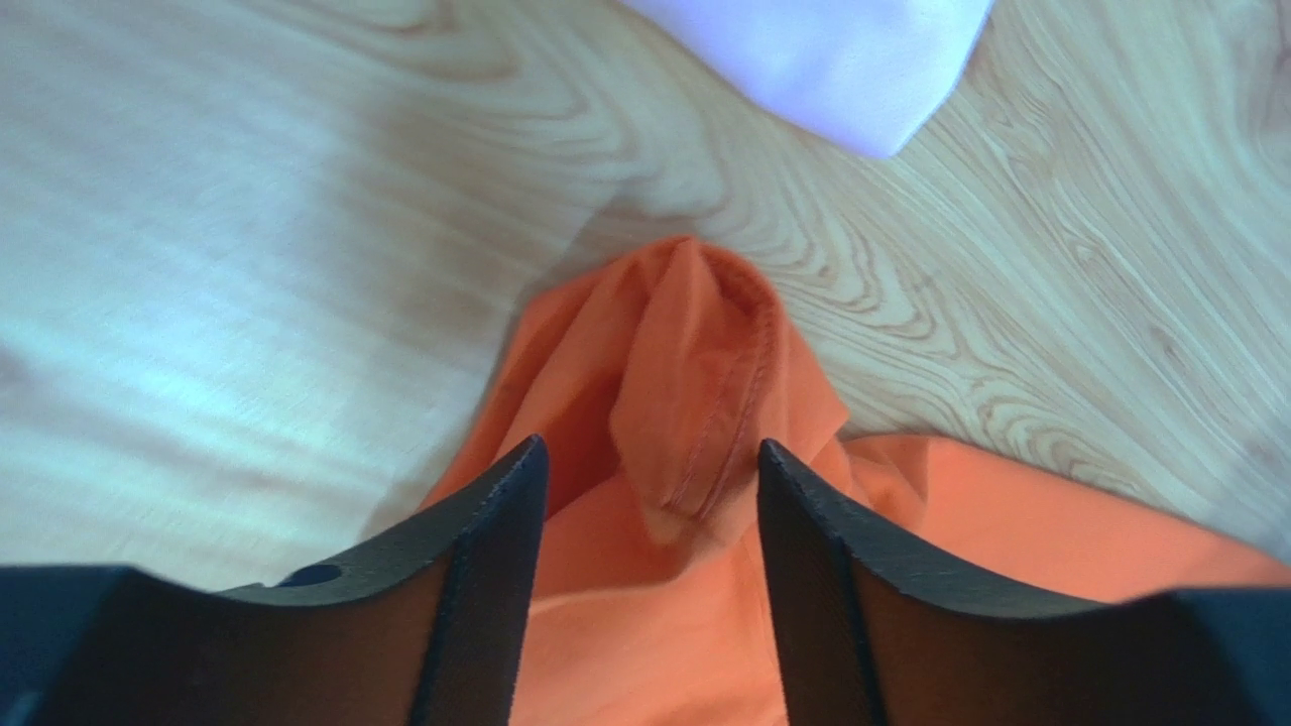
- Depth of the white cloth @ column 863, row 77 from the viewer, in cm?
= 15.9
